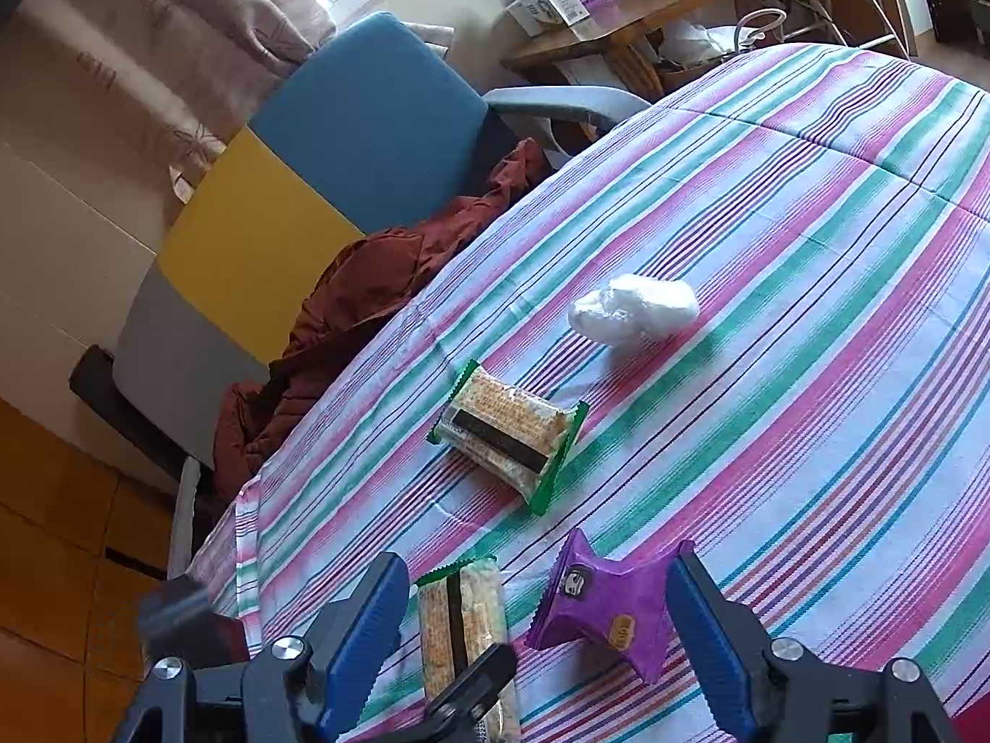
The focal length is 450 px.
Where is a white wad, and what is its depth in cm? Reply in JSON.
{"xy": [633, 308], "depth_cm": 21.8}
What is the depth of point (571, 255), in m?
0.32
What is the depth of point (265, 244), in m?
0.75
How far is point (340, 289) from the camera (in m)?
0.52
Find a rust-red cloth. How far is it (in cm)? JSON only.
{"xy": [372, 293], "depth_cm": 51.4}
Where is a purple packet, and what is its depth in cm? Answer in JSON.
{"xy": [604, 613], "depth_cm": 15.8}
